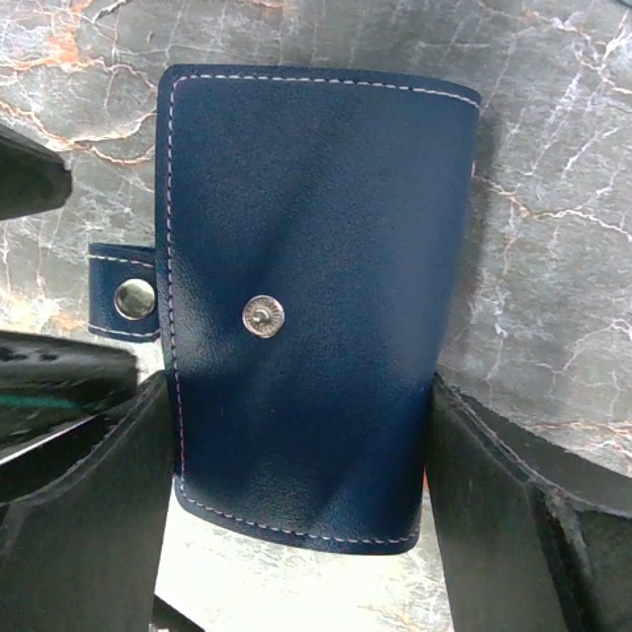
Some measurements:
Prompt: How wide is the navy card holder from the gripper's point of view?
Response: About 2.6 in.

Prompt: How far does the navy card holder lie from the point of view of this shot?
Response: About 4.7 in.

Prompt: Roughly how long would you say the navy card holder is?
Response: About 4.0 in.

